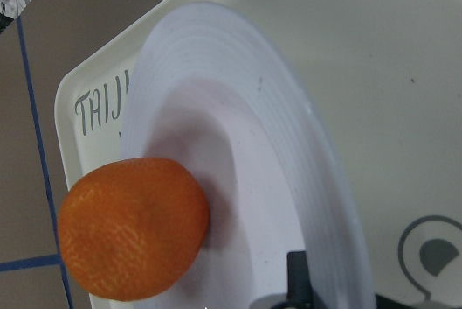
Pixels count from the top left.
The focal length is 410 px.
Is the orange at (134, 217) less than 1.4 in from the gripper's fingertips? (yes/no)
No
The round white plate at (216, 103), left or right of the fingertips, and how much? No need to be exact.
4 cm left
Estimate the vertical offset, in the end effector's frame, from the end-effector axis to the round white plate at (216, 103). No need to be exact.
7 cm up
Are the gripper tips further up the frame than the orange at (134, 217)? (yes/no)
No
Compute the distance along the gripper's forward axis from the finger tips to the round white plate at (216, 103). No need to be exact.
2 cm
